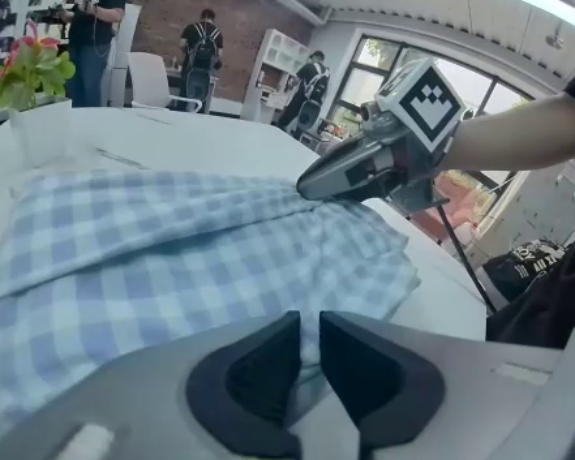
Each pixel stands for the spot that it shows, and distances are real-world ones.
how far is it point (257, 141) to point (480, 231)
Around 2.929m, point to point.
how far is it point (397, 224) to point (407, 162)
Around 0.186m, point to point.
how far is it point (430, 316) to point (155, 112)
Around 0.617m, point to point.
How much further away from here is point (155, 112) than point (222, 300)?
0.258m more distance.
From the viewpoint of this shot, is point (257, 141) under 0.73m away? (Y/N)
Y
Point (397, 224) — depth?
About 0.322m from the camera.
Compare point (480, 231) with point (407, 162): which one is closer to the camera?
Closer: point (407, 162)
